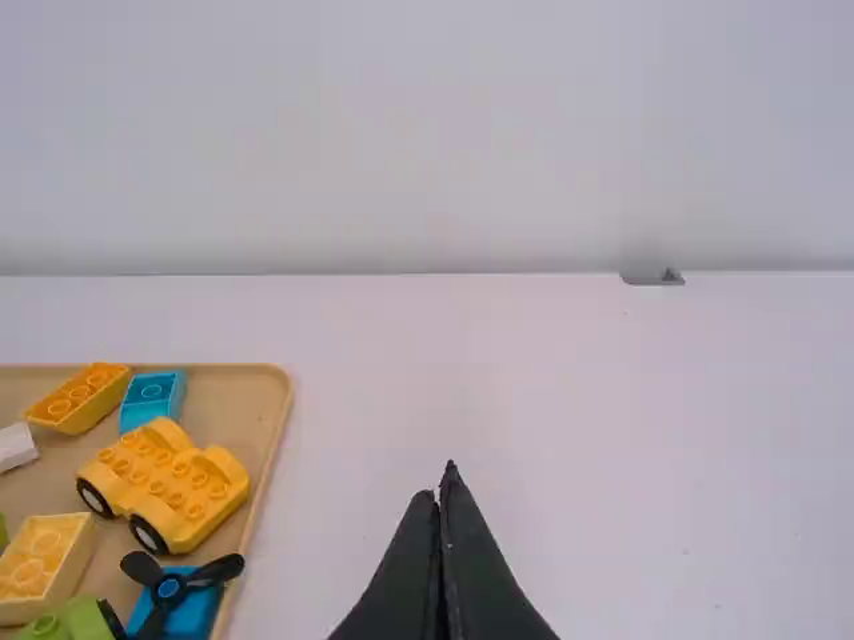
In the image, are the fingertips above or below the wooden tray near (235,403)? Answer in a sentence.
In the image, the fingertips are below the wooden tray near (235,403).
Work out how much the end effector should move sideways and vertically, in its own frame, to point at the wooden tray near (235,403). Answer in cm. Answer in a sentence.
It's 15.2cm to the left and 15.0cm down.
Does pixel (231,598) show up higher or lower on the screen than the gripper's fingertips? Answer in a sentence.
In the shot, pixel (231,598) appears lower than the gripper's fingertips.
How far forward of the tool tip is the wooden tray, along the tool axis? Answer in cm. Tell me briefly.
Close to 25.2cm.
